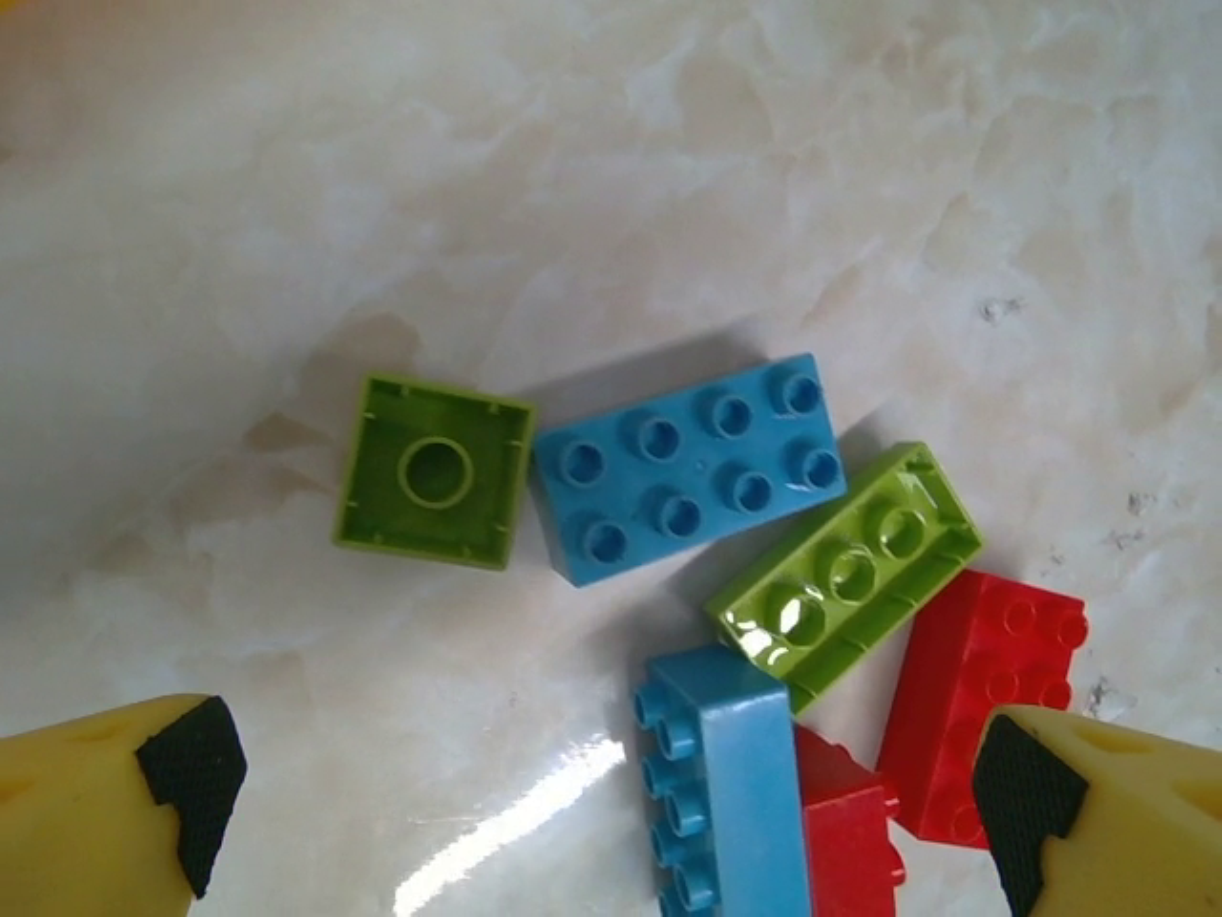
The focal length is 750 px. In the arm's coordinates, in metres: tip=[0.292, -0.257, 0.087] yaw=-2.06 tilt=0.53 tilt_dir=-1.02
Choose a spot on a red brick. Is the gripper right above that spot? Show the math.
Red brick: at (984, 688)
Going straight down, the gripper lands at: (507, 621)
Offset right in the image ~ 0.107 m
Offset up in the image ~ -0.016 m
Image right, in the arm's axes = (cos(yaw), sin(yaw)) = (cos(-2.06), sin(-2.06)) = (-0.470, -0.883)
Image up, in the arm's axes = (-sin(yaw), cos(yaw)) = (0.883, -0.470)
Move = offset right * image right + offset up * image up = 0.107 * (-0.470, -0.883) + (-0.016) * (0.883, -0.470) = (-0.064, -0.087) m
Target = tip + move = (0.292, -0.257) + (-0.064, -0.087) = (0.228, -0.344) m
Length of the move = sqrt((-0.064)**2 + (-0.087)**2) = 0.108 m
Lined up (within 0.02 m)? 0.108 >= 0.02, so no
